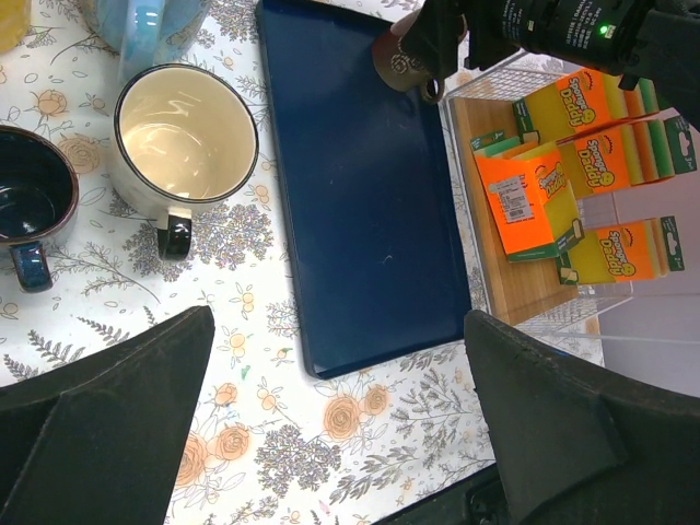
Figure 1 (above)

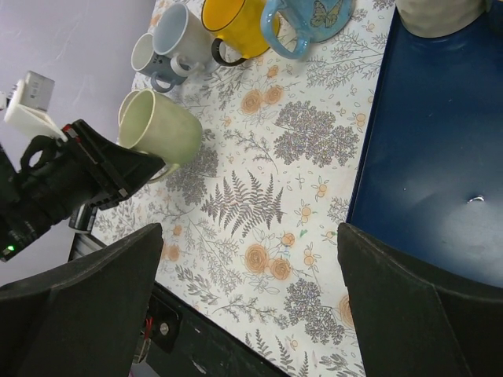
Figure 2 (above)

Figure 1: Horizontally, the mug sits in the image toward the left.
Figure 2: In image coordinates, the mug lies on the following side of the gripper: left.
